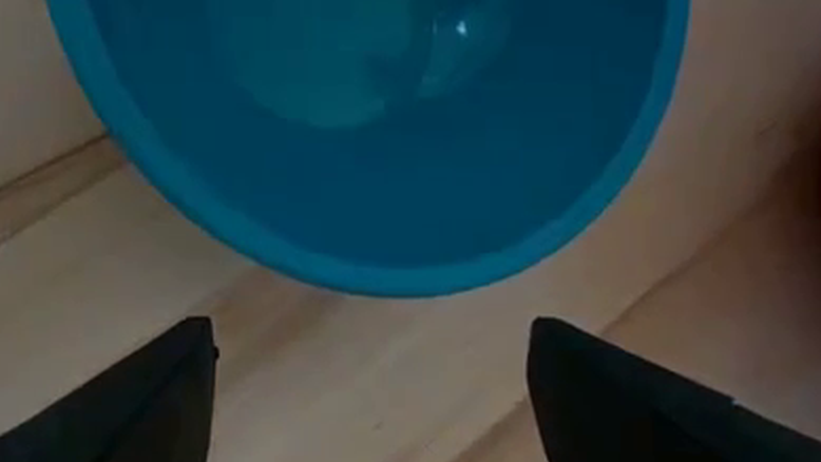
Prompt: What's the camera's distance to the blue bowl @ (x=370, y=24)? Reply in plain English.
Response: Its depth is about 7.8 inches.

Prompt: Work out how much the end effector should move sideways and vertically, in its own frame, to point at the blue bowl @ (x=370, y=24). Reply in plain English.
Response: You'd move 0.1 inches right and 1.8 inches up.

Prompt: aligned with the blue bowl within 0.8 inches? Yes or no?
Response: no

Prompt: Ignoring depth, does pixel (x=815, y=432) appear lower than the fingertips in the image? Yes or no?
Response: Yes.

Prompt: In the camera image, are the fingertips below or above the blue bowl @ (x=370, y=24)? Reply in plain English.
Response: In the camera image, the fingertips are below the blue bowl @ (x=370, y=24).

